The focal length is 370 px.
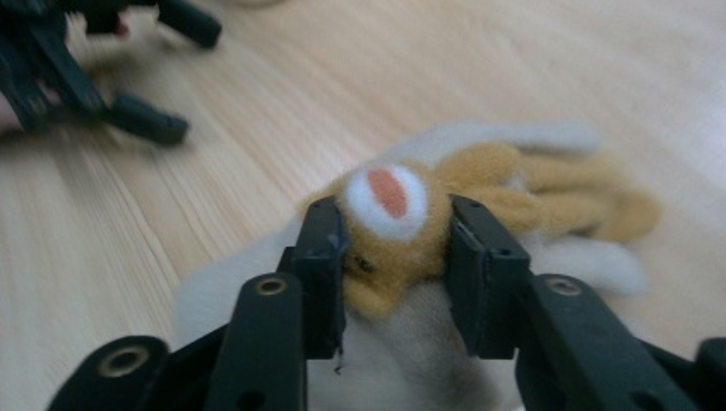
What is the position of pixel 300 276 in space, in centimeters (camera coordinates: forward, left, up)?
(7.5, 1.2, -1.4)

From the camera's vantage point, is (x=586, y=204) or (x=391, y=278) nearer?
(x=391, y=278)

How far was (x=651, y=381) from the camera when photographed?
0.047 m

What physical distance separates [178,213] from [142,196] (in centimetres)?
2.8

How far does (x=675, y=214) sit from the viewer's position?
17.5 cm

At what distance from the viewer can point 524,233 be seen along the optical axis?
122mm

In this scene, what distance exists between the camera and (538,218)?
12.2cm

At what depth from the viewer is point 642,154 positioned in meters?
0.193

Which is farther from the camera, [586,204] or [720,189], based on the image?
[720,189]

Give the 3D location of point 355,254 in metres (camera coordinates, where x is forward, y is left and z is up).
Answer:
(0.101, 0.002, -0.013)

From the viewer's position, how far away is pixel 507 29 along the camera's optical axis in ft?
0.822

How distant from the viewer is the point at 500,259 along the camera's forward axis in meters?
0.072

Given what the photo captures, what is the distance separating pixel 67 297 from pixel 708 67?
1.233ft

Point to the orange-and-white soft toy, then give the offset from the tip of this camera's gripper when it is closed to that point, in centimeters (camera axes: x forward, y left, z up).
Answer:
[411,232], offset (-1.6, -0.4, 0.0)

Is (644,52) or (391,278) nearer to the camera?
(391,278)

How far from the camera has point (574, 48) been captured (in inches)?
9.29

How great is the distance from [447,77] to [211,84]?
0.159 metres

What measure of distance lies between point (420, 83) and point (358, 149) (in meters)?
0.063
